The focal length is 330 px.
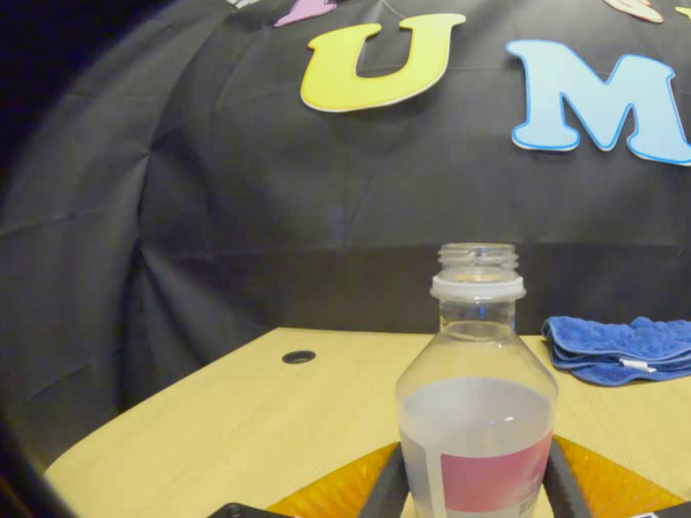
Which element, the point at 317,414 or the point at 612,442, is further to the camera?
the point at 317,414

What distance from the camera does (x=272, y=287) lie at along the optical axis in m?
0.70

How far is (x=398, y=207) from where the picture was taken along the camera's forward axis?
1.906 feet

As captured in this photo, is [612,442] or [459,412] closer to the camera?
[459,412]

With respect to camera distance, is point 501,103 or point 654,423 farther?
point 501,103

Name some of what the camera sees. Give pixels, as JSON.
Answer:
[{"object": "clear uncapped water bottle", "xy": [476, 411]}]

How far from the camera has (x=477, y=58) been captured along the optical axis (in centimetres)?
50.8

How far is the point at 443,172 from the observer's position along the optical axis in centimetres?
54.6

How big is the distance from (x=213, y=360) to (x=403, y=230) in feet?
1.94

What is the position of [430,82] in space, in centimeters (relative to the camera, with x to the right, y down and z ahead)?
(12.5, -39.7, 54.2)

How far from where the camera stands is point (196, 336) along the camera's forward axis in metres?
0.76

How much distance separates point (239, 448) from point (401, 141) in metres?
0.59

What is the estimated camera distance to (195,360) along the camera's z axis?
75.9 cm

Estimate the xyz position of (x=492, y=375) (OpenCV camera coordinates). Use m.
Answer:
(0.044, 0.041, 0.088)

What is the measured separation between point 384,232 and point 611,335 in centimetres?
44.5

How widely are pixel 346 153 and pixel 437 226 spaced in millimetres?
244

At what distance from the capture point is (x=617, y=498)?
0.05 meters

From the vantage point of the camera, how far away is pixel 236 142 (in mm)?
715
